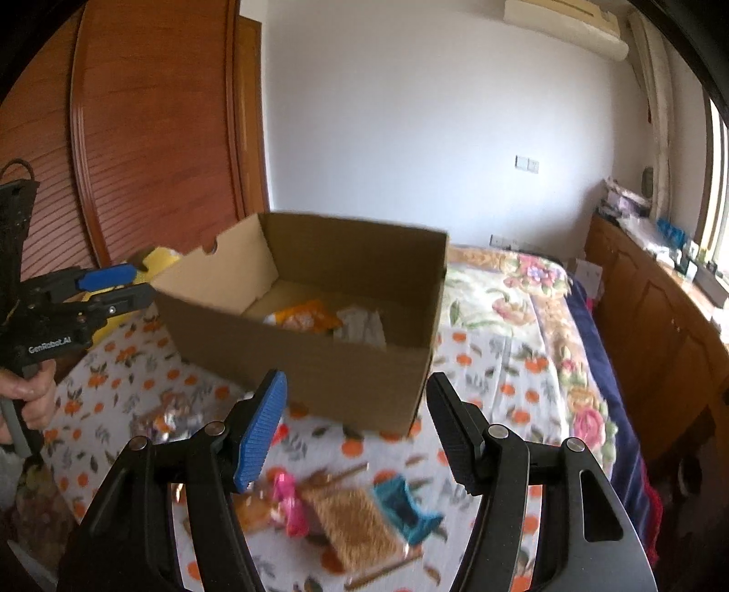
Query: Distance of the brown woven-looking packet at pixel (355, 523) from the lens? Roughly is fine. Don't use digits.
Result: one hundred sixty-five millimetres
Query: Tell me the distance from the camera to the point at (560, 156). Roughly is fine. Don't use digits.
Result: one thousand three hundred eleven millimetres
Query: Let me know the depth of the cardboard box at pixel (336, 364). Roughly is fine. Don't use digits.
Result: two hundred six millimetres
